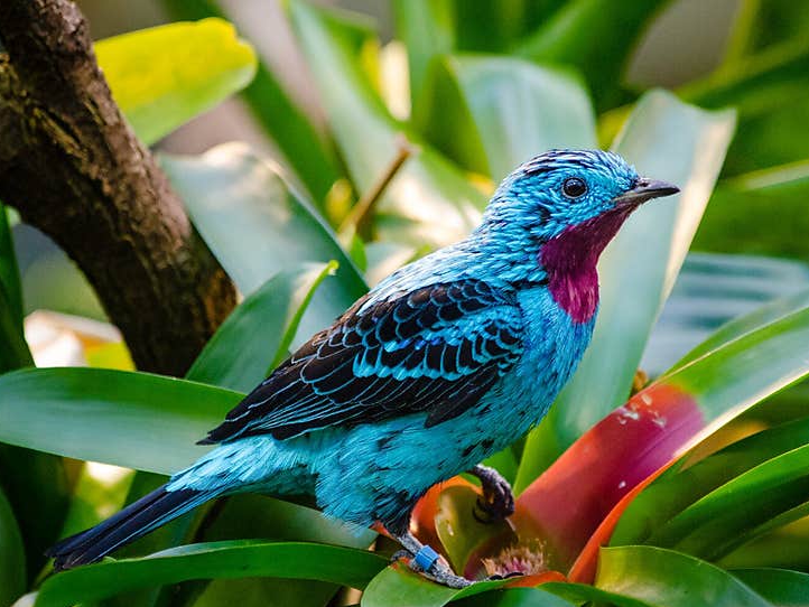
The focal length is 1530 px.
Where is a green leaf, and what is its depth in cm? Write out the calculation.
Location: (638, 267)
Endpoints: (520, 488), (695, 109)
Size in pixels = sqrt((695 - 520)^2 + (488 - 109)^2) = 417 px
Real size: about 12.3 cm
Distance from the camera = focal length * real size / size in pixels = 1530 * 12.3 / 417 = 45.1 cm
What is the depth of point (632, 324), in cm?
44.1
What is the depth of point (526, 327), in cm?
38.6
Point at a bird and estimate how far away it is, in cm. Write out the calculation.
Location: (418, 369)
Endpoints: (55, 566), (673, 185)
Size in pixels = sqrt((673 - 55)^2 + (566 - 185)^2) = 726 px
Real size: about 18.3 cm
Distance from the camera = focal length * real size / size in pixels = 1530 * 18.3 / 726 = 38.6 cm
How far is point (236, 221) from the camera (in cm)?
46.4
